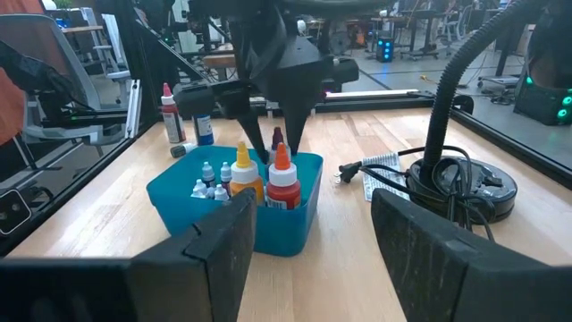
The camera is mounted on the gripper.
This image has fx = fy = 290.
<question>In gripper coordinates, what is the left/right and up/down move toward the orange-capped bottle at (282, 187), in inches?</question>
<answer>Move the gripper 0.6 inches to the left and 2.4 inches down.</answer>
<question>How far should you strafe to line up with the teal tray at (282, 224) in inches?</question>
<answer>I'd say 0.6 inches to the left.</answer>
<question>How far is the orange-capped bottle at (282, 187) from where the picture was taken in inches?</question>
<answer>Looks like 10.7 inches.</answer>
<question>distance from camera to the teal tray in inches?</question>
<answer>10.9 inches.</answer>
